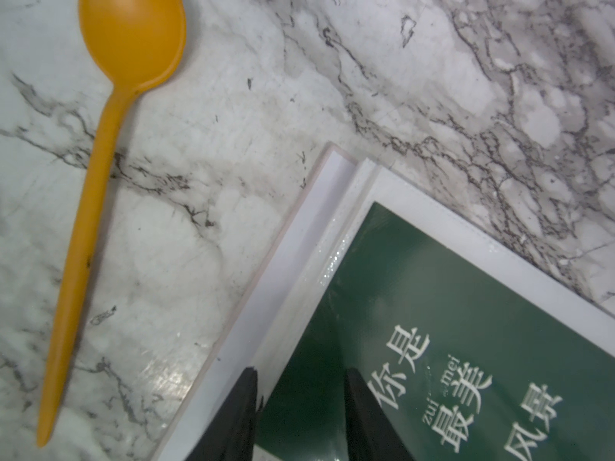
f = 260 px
> How much should the claw move across and up or down to aim at the yellow spoon @ column 132, row 31 in millimetres? Digits only. Use signs: + is right and down.
-65, -109
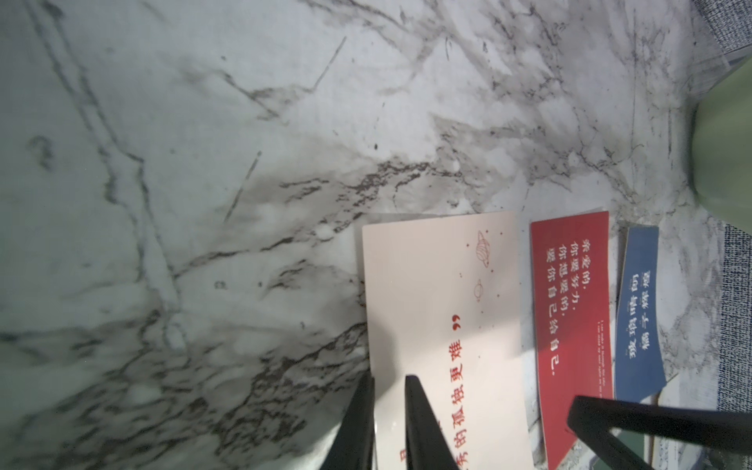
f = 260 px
> How much should the claw move across and up or down to aim at the cream card @ column 442, row 279 in millimetres? Digits only. Positive means right and down.
+23, -27
